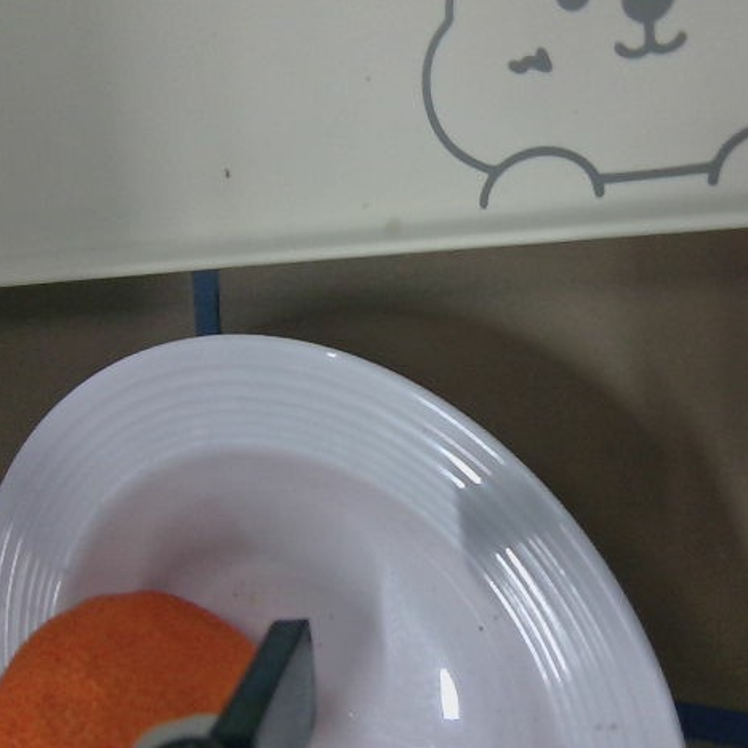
Relative to the gripper, is the plate at (263, 479) positioned on the left or the right in this image?
=> Left.
Would the orange at (125, 663) have to shift to the right or to the left to be centred horizontally in the shot?
=> Right.
Toward which side of the picture must the tray at (160, 124) be pushed to come into line with the gripper?
=> Right.
